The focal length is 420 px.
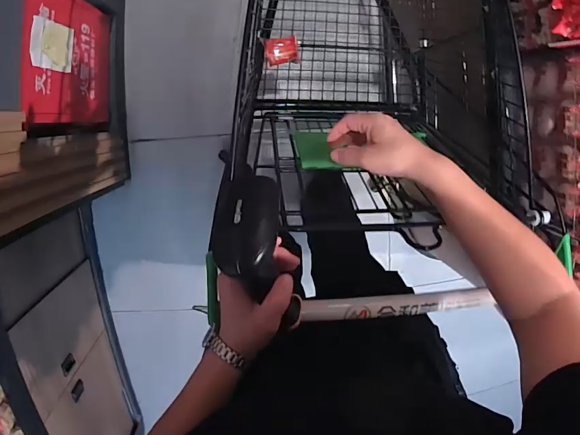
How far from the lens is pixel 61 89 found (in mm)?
840

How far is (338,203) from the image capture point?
3.615 feet

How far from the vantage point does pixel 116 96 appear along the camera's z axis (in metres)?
1.179

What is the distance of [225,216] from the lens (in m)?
0.401

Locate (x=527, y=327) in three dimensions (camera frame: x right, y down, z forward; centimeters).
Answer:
(24.5, 12.1, 38.0)

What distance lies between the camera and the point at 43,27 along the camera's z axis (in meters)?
0.693

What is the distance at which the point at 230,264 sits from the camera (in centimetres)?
38.0

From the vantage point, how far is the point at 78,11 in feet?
2.819

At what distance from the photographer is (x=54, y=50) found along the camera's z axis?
2.469 feet

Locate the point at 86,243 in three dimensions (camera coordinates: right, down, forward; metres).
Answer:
(-0.665, 0.098, 1.258)

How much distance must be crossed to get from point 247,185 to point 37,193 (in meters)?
0.502

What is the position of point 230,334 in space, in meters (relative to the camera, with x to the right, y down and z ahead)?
(-0.064, 0.124, 0.430)

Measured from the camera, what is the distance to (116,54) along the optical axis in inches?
44.31
